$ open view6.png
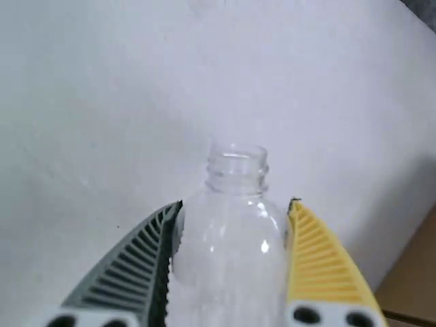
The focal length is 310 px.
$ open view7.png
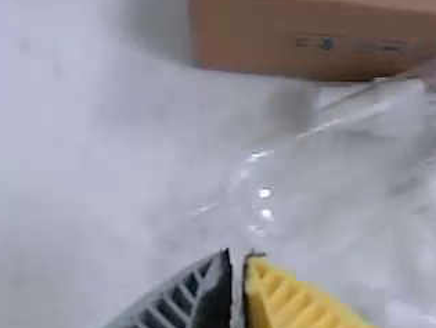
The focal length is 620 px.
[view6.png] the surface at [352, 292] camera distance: 81 mm.
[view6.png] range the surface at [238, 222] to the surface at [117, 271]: 40 mm.
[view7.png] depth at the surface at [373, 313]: 211 mm.
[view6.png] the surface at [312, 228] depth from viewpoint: 110 mm.
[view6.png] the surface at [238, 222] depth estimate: 103 mm.
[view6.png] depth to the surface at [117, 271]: 88 mm.
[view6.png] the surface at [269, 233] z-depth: 104 mm.
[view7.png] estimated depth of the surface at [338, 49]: 218 mm.
